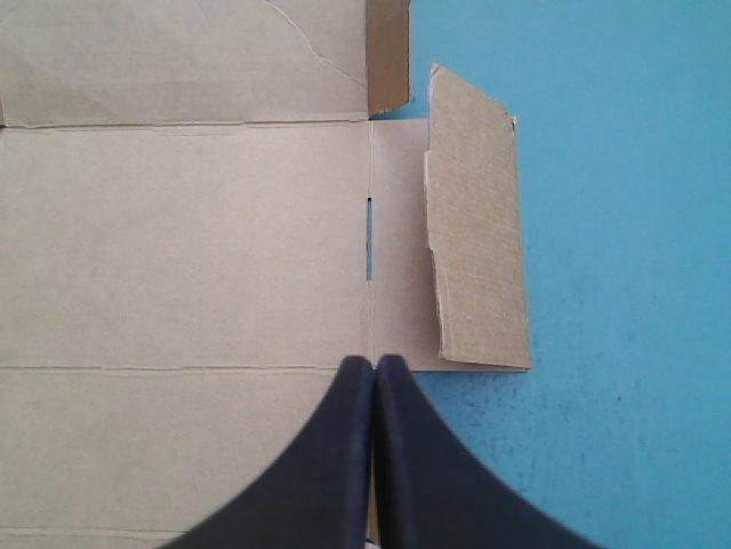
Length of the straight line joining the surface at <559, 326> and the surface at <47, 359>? approx. 13.6 inches
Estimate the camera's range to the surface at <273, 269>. approx. 15.6 inches
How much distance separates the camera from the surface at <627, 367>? approx. 14.5 inches
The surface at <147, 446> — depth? approx. 14.6 inches
